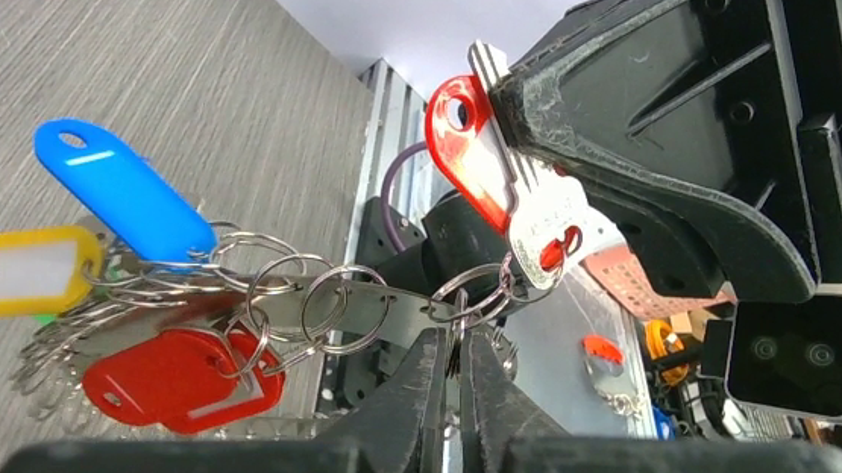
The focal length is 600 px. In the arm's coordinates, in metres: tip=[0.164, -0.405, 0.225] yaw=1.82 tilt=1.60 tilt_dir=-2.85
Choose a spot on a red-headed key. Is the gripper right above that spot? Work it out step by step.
Red-headed key: at (469, 150)
Where the gripper would land: (447, 341)
Offset right in the image ≈ -0.036 m, ignoring height (the point only appears right of the landing spot because of the viewpoint)
Offset up in the image ≈ 0.008 m
Image right, in the arm's axes = (cos(yaw), sin(yaw)) = (cos(1.82), sin(1.82)) = (-0.247, 0.969)
Image up, in the arm's axes = (-sin(yaw), cos(yaw)) = (-0.969, -0.247)
Move = offset right · image right + offset up · image up = -0.036 · (-0.247, 0.969) + 0.008 · (-0.969, -0.247) = (0.001, -0.037) m
Goal = tip + move = (0.164, -0.405) + (0.001, -0.037) = (0.165, -0.442) m
Distance to move = √(0.001² + (-0.037)²) = 0.037 m
Lined up (within 0.02 m)? 0.037 ≥ 0.02, so no
